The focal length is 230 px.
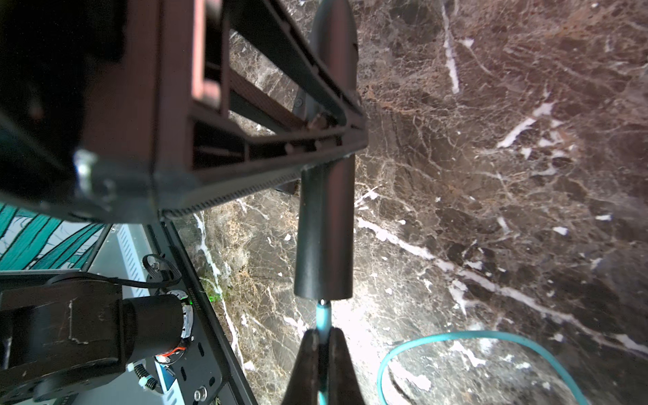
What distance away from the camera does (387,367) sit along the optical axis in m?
0.174

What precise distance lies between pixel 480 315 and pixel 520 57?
0.177 metres

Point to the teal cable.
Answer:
(455, 335)

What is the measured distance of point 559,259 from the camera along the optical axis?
143 millimetres

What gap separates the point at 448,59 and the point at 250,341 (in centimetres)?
31.3

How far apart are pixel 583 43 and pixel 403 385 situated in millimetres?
254

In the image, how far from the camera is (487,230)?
0.163m

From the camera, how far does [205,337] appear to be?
10.06 inches

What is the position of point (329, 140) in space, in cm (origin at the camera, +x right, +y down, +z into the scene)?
(0.2, -2.1, 8.5)

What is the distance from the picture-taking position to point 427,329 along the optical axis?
0.548 ft

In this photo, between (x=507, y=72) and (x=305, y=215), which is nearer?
(x=305, y=215)

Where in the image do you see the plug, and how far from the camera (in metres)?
(323, 313), 0.088 metres

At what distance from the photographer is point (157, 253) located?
0.351 m

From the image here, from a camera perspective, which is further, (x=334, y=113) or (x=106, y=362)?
(x=106, y=362)

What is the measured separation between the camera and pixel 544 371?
0.444ft

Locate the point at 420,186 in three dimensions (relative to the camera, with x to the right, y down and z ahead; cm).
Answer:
(7.9, -1.2, 19.0)

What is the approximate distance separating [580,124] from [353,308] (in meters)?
0.197

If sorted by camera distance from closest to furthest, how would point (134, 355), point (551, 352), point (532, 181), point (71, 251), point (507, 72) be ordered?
1. point (551, 352)
2. point (532, 181)
3. point (507, 72)
4. point (134, 355)
5. point (71, 251)

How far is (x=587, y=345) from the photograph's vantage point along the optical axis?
0.130 meters
